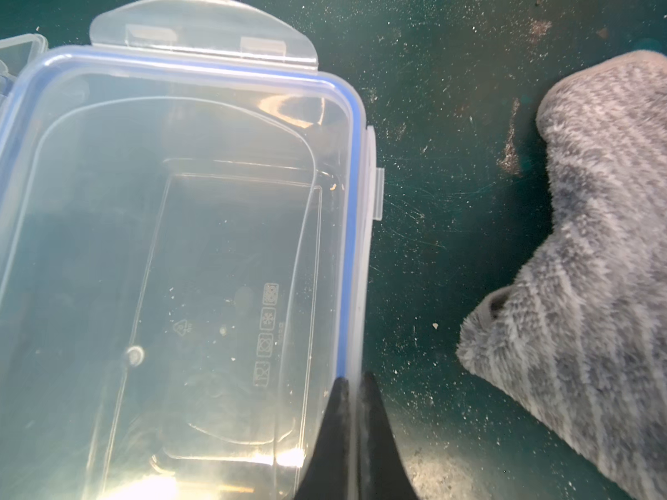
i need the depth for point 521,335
12.7 centimeters.
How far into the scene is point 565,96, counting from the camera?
15.9 centimeters.
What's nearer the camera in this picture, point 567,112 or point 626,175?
Point 626,175.
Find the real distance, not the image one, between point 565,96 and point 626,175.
6.3 centimeters.
